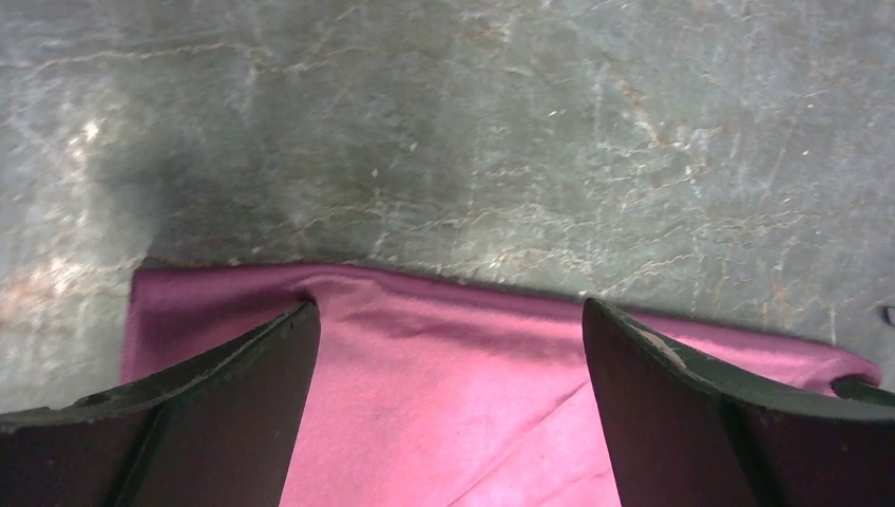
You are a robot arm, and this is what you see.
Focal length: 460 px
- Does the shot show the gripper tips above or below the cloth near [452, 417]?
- above
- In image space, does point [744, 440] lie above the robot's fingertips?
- no
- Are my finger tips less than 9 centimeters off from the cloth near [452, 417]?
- yes
